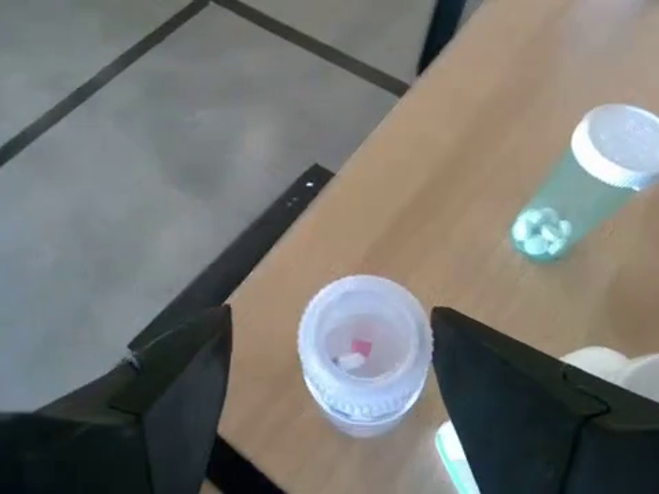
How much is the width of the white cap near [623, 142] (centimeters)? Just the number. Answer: 2.7
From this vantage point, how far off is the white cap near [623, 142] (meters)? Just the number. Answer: 0.127
